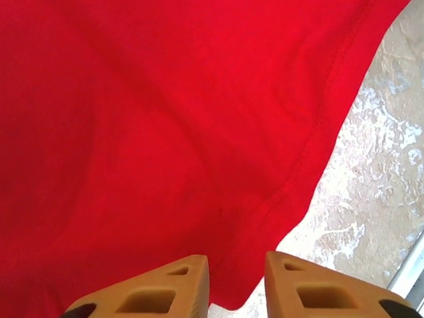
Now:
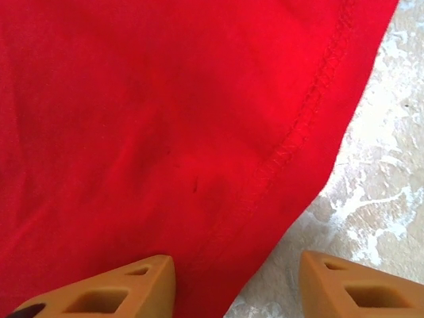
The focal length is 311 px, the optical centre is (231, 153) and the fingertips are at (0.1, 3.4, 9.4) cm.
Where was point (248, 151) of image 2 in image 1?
[256, 192]
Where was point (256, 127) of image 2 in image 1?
[262, 178]
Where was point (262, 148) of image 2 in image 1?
[265, 192]
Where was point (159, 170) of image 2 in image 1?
[197, 200]
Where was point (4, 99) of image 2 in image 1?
[100, 143]
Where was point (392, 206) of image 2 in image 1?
[344, 235]
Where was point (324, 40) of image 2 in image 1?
[305, 130]
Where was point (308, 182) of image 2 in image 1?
[292, 215]
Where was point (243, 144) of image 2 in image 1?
[253, 188]
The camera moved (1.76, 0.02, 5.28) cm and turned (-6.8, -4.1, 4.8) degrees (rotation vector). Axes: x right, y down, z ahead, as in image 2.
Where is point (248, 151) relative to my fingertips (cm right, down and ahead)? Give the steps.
Match in image 1: (256, 192)
Lens distortion: small
With the camera's turn undone = (256, 192) rotated by (6.8, 4.1, -4.8) degrees = (280, 152)
Disparity in x = 280 - 248 = 32 px
Pixels from centre = 280 - 231 = 49 px
Depth = (focal length * move right - pixels from centre * move ahead) / disparity = (311 * 1.76 - 49 * 5.28) / 32 = (547.36 - 258.72) / 32 = 288.64 / 32 = 9.0 cm
Right of the camera = (x - centre x) * depth / focal length = (248 - 231) * 9.0 / 311 = 0.5 cm
Down from the camera = (y - centre y) * depth / focal length = (151 - 153) * 9.0 / 311 = -0.1 cm
From the fingertips = (right, down, depth) - fingertips = (0.5, -0.1, 9.0) - (0.1, 3.4, 9.4) = (0.4, -3.5, -0.4) cm
Between the fingers? no
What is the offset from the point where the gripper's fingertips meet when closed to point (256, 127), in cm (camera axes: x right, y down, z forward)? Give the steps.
Match in image 1: (262, 178)
Lens distortion: small
With the camera's turn undone = (262, 178) rotated by (6.8, 4.1, -4.8) degrees = (285, 137)
Disparity in x = 285 - 256 = 29 px
Pixels from centre = 285 - 231 = 54 px
Depth = (focal length * move right - pixels from centre * move ahead) / disparity = (311 * 1.76 - 54 * 5.28) / 29 = (547.36 - 285.12) / 29 = 262.24 / 29 = 9.0 cm
Right of the camera = (x - centre x) * depth / focal length = (256 - 231) * 9.0 / 311 = 0.7 cm
Down from the camera = (y - centre y) * depth / focal length = (127 - 153) * 9.0 / 311 = -0.8 cm
From the fingertips = (right, down, depth) - fingertips = (0.7, -0.8, 9.0) - (0.1, 3.4, 9.4) = (0.6, -4.2, -0.4) cm
Between the fingers? no
